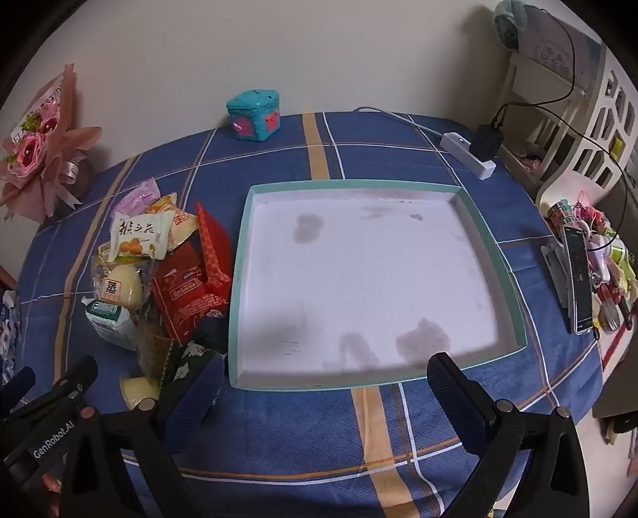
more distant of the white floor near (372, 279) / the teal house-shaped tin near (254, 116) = teal house-shaped tin
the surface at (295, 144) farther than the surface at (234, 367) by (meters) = 0.187
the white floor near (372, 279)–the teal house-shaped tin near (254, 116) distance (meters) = 0.339
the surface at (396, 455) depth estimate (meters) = 0.172
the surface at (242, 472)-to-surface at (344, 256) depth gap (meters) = 0.107
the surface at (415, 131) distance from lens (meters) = 0.424
